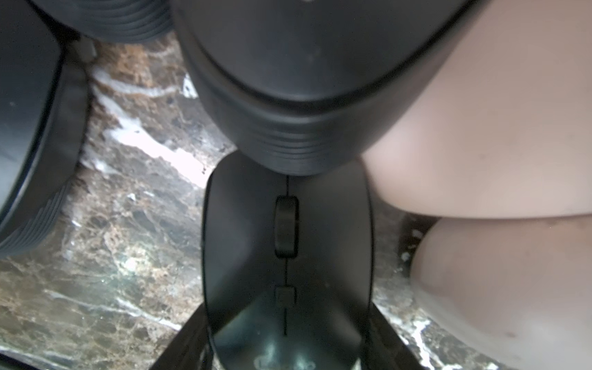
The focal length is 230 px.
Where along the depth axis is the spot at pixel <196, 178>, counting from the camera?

3.5 in

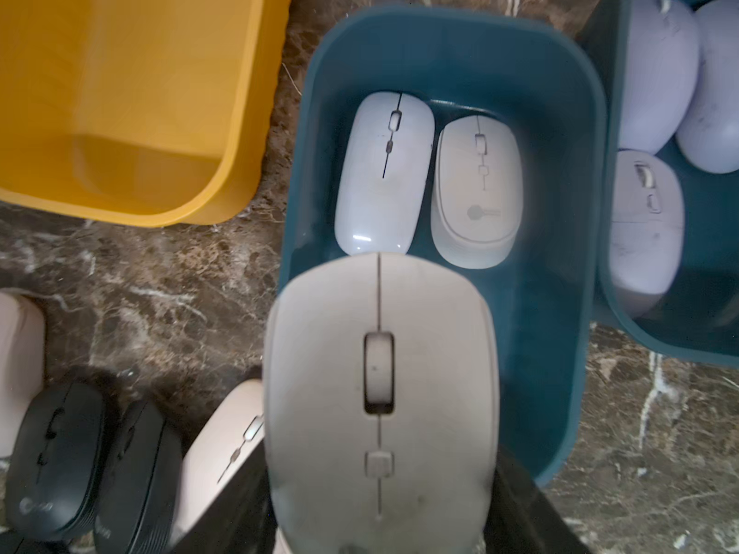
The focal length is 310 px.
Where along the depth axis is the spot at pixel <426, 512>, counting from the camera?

2.8 in

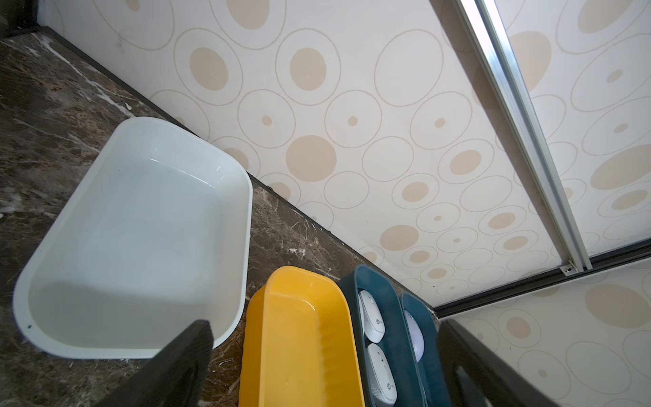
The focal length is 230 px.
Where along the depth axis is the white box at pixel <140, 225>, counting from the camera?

10.7 in

